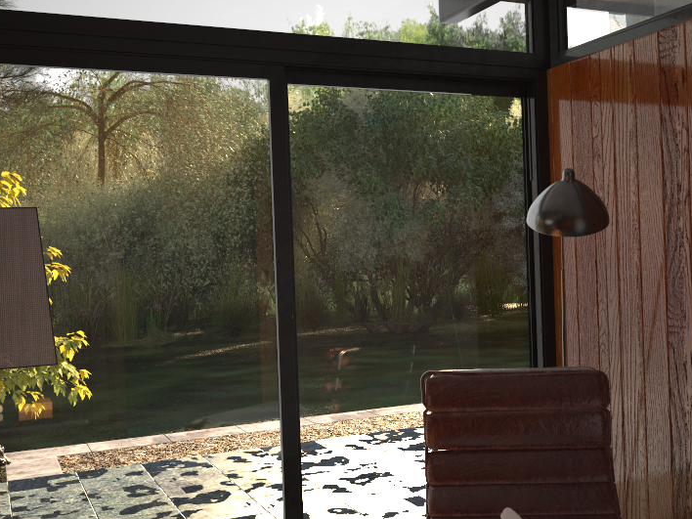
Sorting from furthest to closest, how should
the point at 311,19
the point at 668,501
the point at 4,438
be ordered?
1. the point at 311,19
2. the point at 668,501
3. the point at 4,438

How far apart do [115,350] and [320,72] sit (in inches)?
46.3

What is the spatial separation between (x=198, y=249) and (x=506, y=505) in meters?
1.26

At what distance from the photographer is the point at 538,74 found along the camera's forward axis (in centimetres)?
336

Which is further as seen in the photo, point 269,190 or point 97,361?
point 269,190

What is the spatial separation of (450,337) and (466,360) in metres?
0.11

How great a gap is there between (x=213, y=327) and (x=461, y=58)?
1.35 m

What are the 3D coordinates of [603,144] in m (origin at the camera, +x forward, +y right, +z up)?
(3.07, 0.93, 0.42)

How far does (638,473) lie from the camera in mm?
2957

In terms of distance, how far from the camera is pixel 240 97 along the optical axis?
293 cm

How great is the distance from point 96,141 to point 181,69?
36cm

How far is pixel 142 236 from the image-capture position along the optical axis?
280 cm

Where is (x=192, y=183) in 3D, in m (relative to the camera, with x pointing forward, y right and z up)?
(2.86, -0.50, 0.25)

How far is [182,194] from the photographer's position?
285 cm

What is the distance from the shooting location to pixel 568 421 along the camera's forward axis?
264 cm

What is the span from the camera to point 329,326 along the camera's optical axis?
3086 millimetres

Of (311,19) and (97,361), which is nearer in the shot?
(97,361)

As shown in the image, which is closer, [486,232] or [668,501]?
[668,501]

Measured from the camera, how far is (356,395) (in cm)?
312

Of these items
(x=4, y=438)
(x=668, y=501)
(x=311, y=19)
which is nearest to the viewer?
(x=4, y=438)

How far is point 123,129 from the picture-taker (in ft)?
9.12

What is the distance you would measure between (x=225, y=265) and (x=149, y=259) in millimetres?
247

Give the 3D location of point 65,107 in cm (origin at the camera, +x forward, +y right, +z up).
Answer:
(272, -86, 47)
